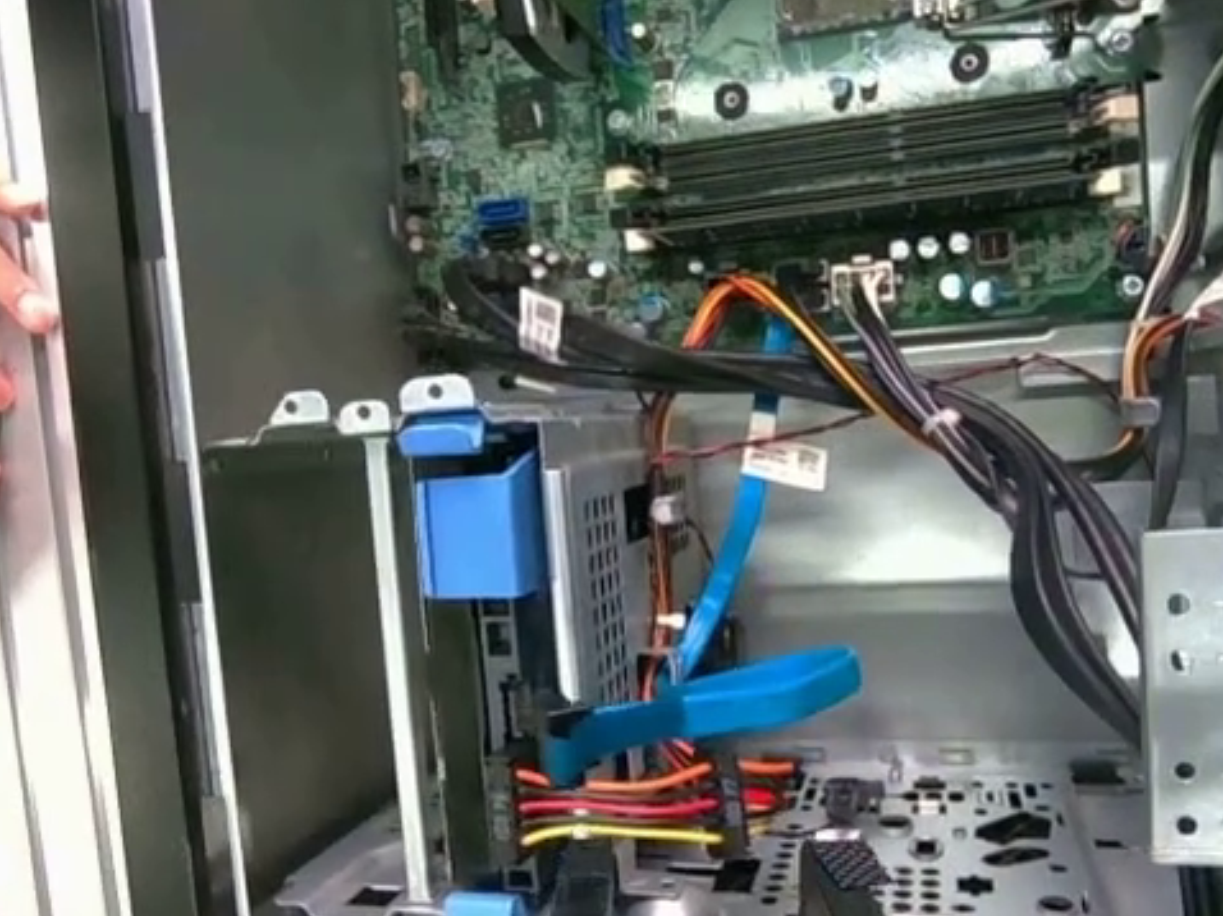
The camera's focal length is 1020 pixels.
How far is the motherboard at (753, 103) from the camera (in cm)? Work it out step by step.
Physical span ~ 24.3 cm
Edges: (402, 103), (1139, 103)
Span in pixels = 1139 - 402 = 737 px
Depth = focal length * physical span / span in pixels = 1020 * 24.3 / 737 = 33.6 cm
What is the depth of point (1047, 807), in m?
0.32
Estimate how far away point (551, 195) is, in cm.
35.5
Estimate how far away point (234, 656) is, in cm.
26.3
